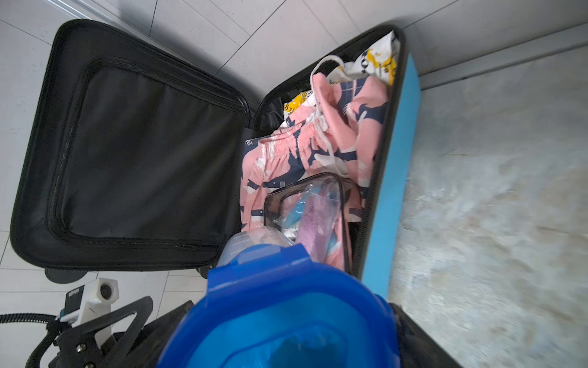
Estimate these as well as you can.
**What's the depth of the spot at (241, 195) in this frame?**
Around 44.1 cm.

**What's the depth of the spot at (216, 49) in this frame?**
Around 39.4 cm.

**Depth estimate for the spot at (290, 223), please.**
Around 34.8 cm.

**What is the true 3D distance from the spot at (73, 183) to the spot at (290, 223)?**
Around 36.4 cm.

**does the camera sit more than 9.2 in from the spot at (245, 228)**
Yes.

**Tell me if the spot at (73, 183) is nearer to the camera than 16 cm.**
No.

